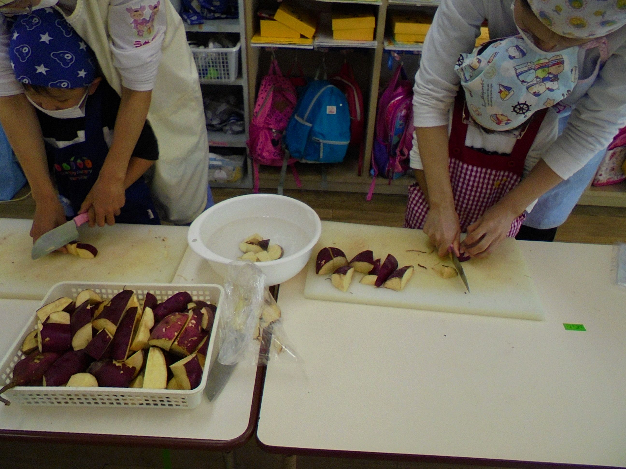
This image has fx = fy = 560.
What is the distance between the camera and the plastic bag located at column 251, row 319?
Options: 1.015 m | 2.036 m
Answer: 1.015 m
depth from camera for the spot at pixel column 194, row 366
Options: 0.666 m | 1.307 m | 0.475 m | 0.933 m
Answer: 0.933 m
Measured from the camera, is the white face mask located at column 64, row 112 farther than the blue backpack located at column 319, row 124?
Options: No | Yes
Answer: No
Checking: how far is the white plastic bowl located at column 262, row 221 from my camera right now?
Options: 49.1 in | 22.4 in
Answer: 49.1 in
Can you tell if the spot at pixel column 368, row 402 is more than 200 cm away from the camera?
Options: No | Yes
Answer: No
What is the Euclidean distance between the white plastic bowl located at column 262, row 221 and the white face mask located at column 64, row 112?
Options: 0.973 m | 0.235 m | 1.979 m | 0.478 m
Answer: 0.478 m
